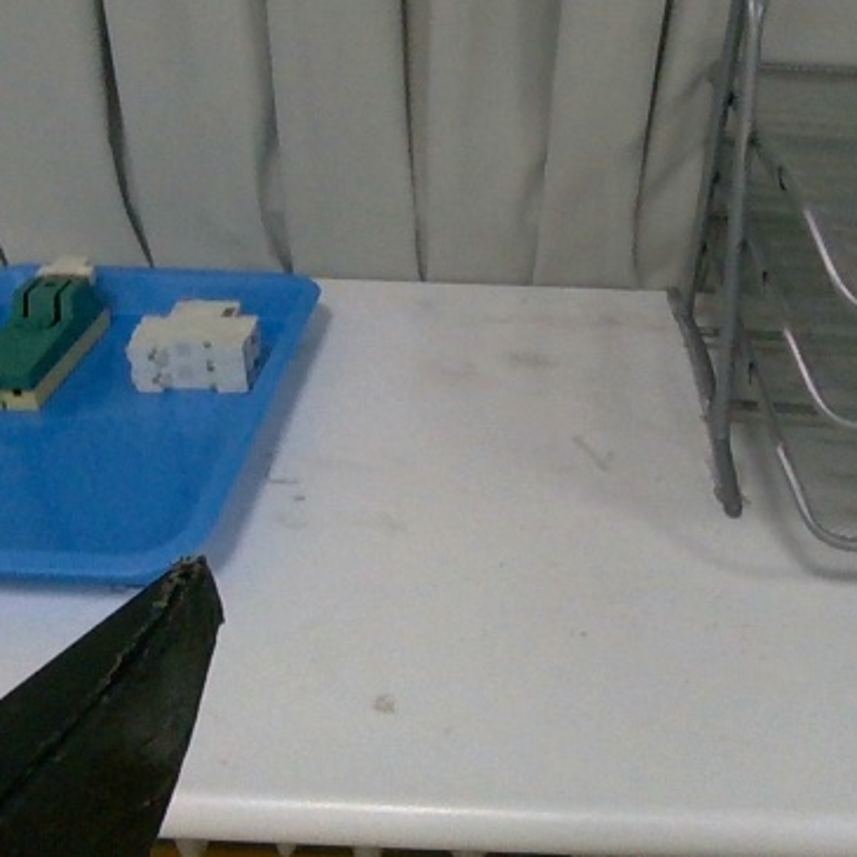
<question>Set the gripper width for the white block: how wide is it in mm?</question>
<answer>83</answer>
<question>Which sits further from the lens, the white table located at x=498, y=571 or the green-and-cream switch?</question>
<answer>green-and-cream switch</answer>
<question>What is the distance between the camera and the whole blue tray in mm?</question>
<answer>570</answer>
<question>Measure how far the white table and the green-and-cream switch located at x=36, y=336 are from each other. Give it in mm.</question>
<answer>349</answer>
